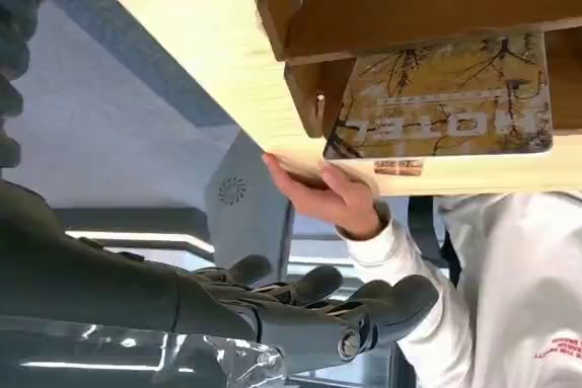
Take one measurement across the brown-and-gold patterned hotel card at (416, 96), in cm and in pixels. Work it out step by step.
True size ≈ 5.3 cm
Endpoints: (343, 100), (549, 91)
Size in the image = √((549 - 343)² + (100 - 91)²) = 206 px
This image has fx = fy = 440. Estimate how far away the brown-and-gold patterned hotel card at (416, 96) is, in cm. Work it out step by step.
Depth = focal length · true size / size in the image = 440 · 5.3 / 206 = 11.3 cm
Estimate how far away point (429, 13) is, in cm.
13.4
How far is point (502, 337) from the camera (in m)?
0.796
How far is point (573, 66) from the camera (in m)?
0.139
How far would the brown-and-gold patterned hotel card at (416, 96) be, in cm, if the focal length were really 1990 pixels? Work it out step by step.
Depth = focal length · true size / size in the image = 1990 · 5.3 / 206 = 51.2 cm
